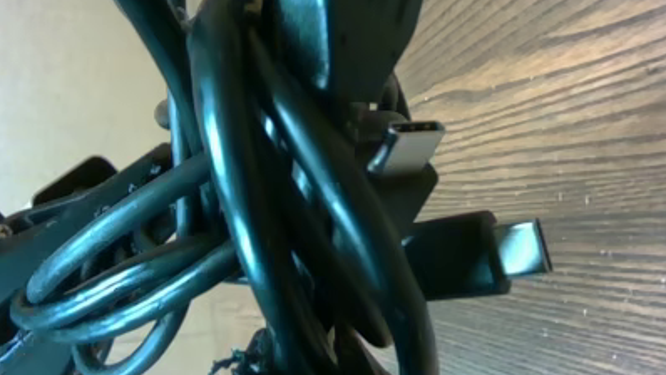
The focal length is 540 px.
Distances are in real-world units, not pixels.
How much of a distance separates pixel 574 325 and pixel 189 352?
76.1 cm

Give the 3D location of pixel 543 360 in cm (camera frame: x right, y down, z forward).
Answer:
(8.8, 7.2, 23.2)

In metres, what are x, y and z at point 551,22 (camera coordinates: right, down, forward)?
(0.088, -0.066, 0.216)

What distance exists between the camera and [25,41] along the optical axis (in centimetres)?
83.7

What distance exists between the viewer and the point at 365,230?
77mm

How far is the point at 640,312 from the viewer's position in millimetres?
189

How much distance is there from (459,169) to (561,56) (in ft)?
0.27

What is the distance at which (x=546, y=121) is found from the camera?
0.730 ft

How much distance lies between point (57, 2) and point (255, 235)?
37.07 inches

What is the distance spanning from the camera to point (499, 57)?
0.24 m

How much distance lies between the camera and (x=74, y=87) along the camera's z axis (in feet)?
2.84

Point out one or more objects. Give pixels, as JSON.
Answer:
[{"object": "cables", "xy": [231, 148]}]

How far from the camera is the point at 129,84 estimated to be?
35.46 inches

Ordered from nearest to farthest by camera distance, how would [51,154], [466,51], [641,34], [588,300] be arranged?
1. [641,34]
2. [588,300]
3. [466,51]
4. [51,154]

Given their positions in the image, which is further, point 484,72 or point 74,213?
point 484,72

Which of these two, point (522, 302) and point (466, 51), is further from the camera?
point (466, 51)

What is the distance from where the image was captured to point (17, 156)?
82.7cm

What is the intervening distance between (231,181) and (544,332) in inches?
7.73
